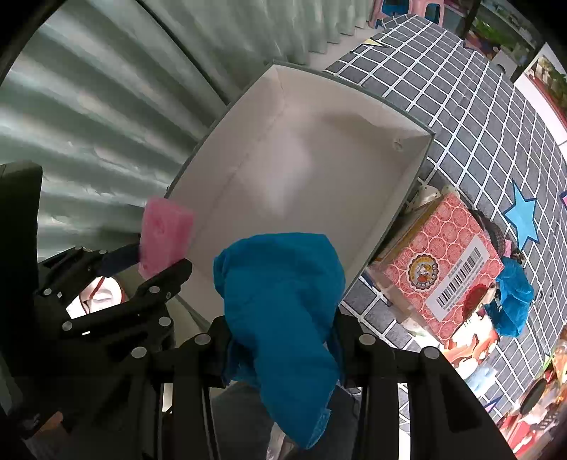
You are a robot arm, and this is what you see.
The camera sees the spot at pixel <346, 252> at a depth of 25.7 centimeters.
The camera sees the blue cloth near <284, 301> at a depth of 8.3 centimeters.
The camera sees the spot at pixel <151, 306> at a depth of 10.1 centimeters.
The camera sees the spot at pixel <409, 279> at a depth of 11.4 centimeters.
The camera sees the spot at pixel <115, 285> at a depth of 48.5 centimeters.
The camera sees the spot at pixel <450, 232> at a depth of 11.0 centimeters.
